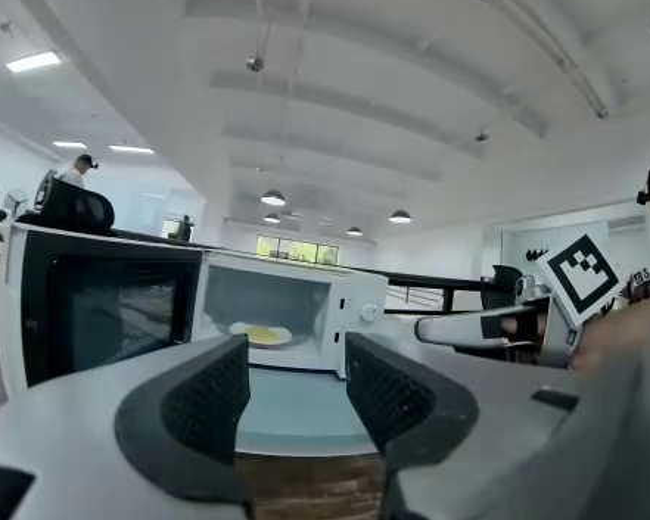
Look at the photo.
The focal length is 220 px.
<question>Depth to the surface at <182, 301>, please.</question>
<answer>about 38.9 cm</answer>
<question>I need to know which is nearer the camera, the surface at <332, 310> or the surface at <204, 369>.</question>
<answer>the surface at <204, 369></answer>
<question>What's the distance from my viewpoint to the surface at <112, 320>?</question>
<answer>about 21.5 cm</answer>
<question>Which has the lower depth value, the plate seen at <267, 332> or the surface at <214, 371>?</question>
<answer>the surface at <214, 371></answer>
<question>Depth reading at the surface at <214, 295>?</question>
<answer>about 64.7 cm</answer>
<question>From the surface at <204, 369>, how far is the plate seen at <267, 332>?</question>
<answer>about 53.8 cm</answer>
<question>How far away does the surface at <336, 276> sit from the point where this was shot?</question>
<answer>about 50.8 cm</answer>
